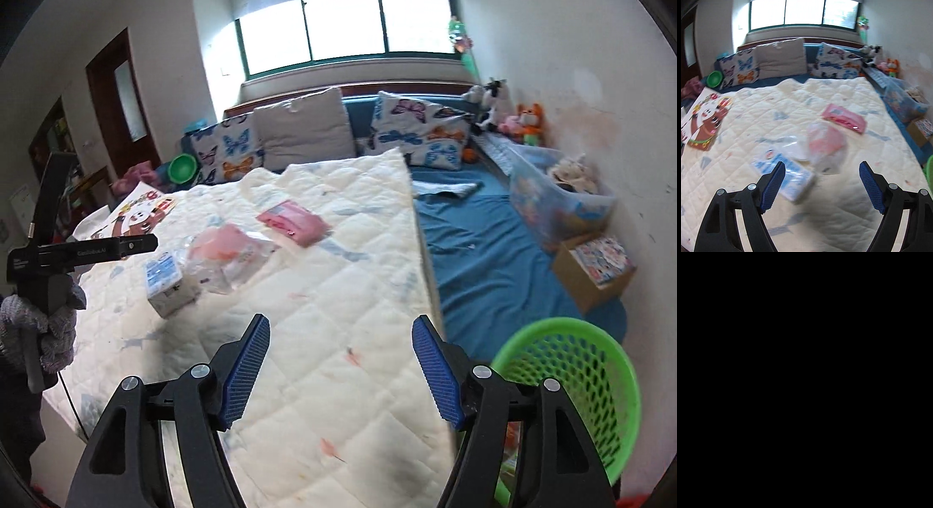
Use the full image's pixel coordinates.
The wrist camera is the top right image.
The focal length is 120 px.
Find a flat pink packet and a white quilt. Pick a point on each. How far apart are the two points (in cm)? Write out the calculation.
Flat pink packet: pixel (844, 118), depth ≈ 32.0 cm
White quilt: pixel (841, 223), depth ≈ 17.3 cm
Gap across the image ≈ 20.8 cm
Depth gap = 32.0 - 17.3 = 14.7 cm
Total distance = √(gap across the image² + depth gap²) = √(20.8² + 14.7²) = 25.5 cm
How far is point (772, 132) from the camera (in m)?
0.299
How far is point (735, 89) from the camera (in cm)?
106.4
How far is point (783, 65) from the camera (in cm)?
119.7
